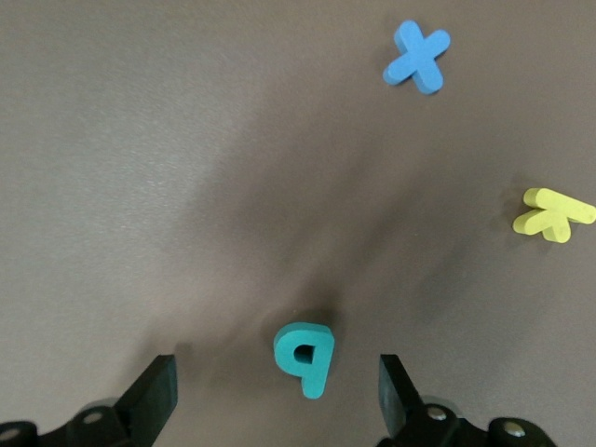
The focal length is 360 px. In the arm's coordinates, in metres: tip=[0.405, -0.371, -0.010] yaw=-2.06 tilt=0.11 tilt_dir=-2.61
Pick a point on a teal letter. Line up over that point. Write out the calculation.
Teal letter: at (303, 345)
Going straight down, the gripper lands at: (278, 364)
Gap right in the picture ≈ 0.011 m
Gap up in the picture ≈ 0.011 m
Picture right, in the arm's axes = (cos(yaw), sin(yaw)) = (cos(-2.06), sin(-2.06)) = (-0.470, -0.883)
Picture up, in the arm's axes = (-sin(yaw), cos(yaw)) = (0.883, -0.470)
Move = gap right × picture right + gap up × picture up = 0.011 × (-0.470, -0.883) + 0.011 × (0.883, -0.470) = (0.005, -0.015) m
Goal = tip + move = (0.405, -0.371) + (0.005, -0.015) = (0.410, -0.386) m
Distance to move = √(0.005² + (-0.015)²) = 0.016 m
Lined up before moving (within 0.02 m)? 0.016 < 0.02, so yes
